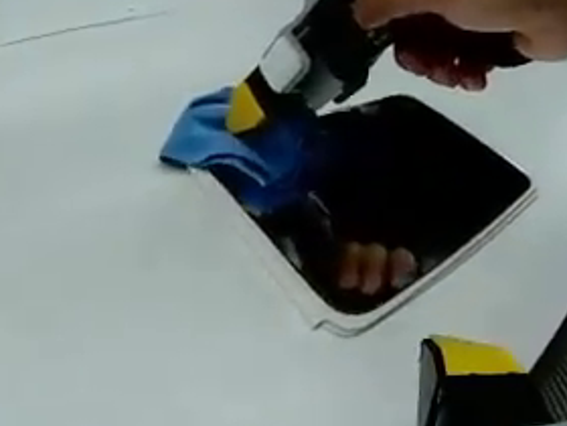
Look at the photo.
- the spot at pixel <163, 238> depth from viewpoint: 24 cm.
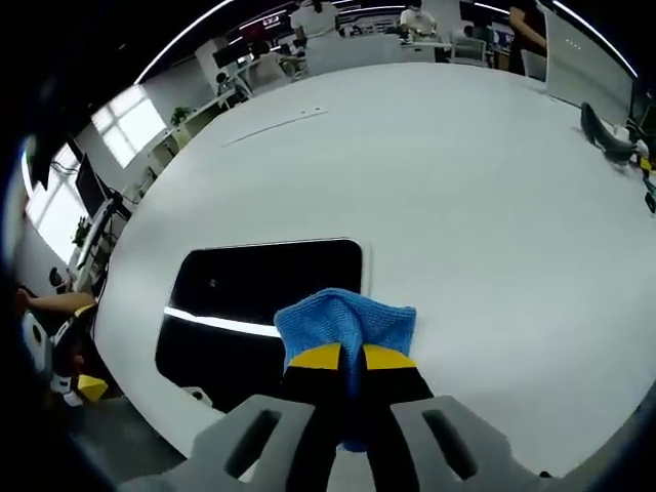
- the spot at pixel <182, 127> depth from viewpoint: 241 cm.
